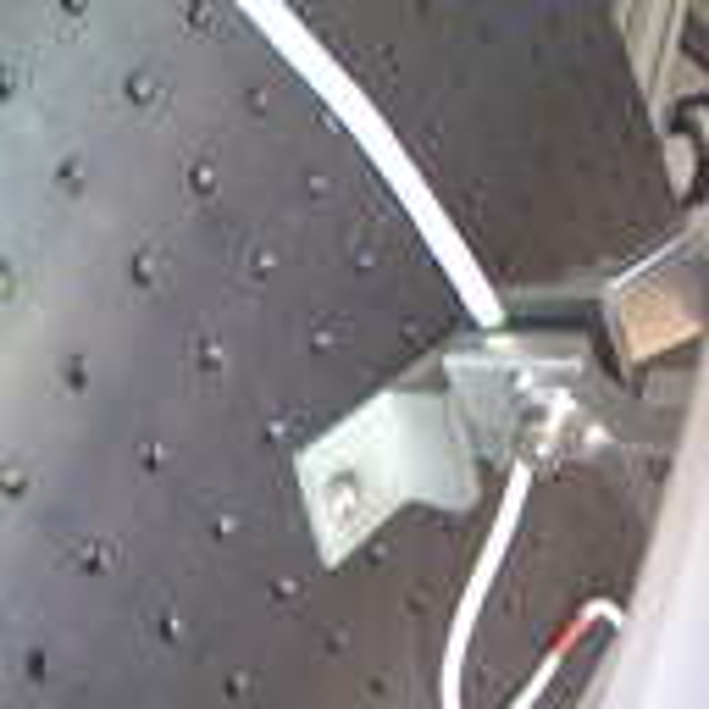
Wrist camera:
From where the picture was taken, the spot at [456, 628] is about 7.5 in away.
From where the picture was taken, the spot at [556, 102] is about 9.7 in away.
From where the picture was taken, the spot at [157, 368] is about 5.4 in away.
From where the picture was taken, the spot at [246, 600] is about 6.0 in away.
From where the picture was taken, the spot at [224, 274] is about 5.9 in away.
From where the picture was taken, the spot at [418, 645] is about 7.6 in away.
